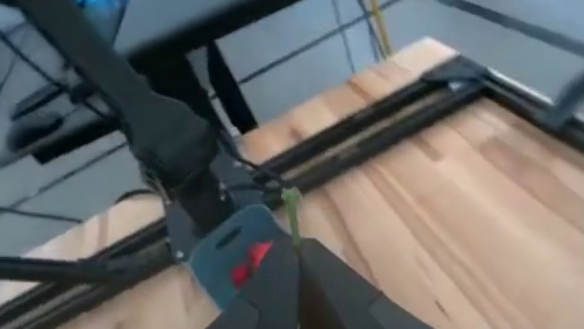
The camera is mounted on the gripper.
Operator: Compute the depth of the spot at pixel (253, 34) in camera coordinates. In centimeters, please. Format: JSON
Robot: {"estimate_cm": 316.8}
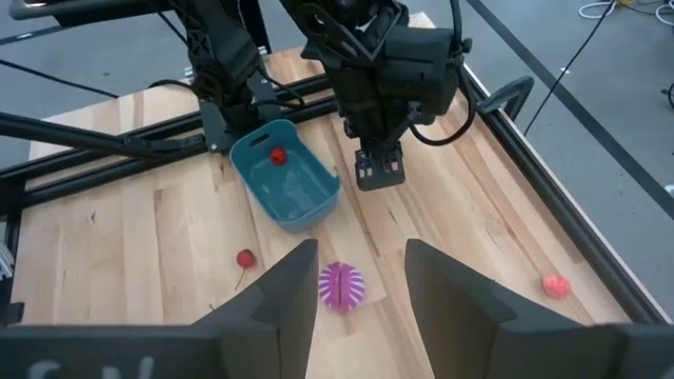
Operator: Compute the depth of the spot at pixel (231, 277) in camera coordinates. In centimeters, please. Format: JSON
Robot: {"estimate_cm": 44.7}
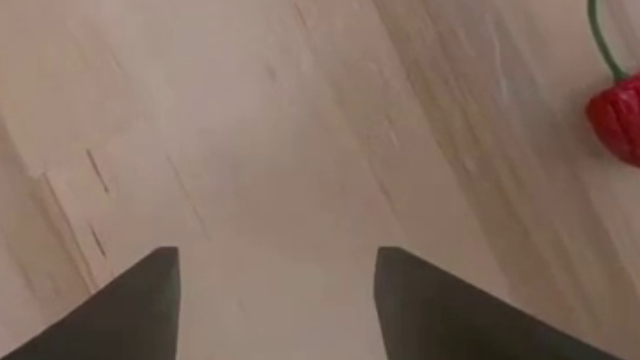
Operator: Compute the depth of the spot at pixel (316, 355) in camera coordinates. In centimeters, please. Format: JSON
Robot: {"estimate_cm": 16.9}
